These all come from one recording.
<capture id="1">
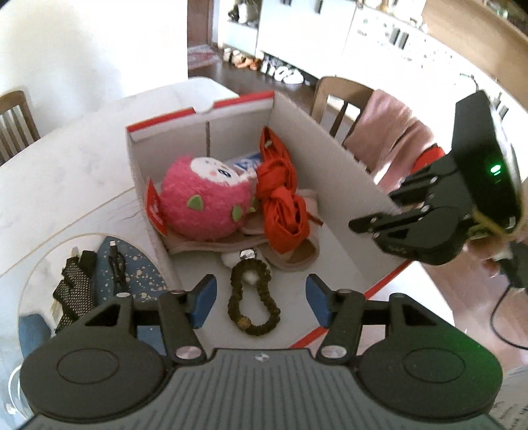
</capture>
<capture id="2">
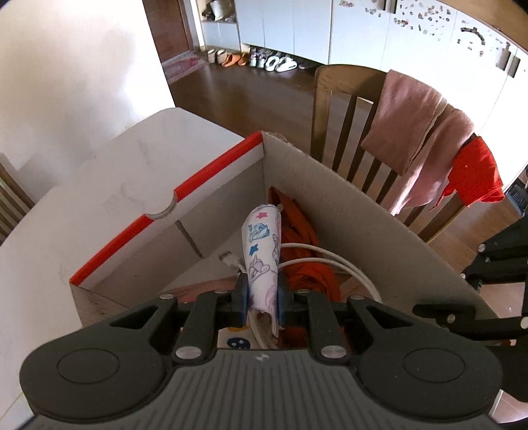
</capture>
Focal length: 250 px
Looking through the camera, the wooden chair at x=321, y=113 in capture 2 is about 54.4 cm away.
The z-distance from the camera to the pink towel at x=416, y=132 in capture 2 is 41.1 cm.
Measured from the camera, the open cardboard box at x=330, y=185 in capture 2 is 16.7 cm away.
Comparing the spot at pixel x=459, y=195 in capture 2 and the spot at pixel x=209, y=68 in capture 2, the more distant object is the spot at pixel x=209, y=68 in capture 2.
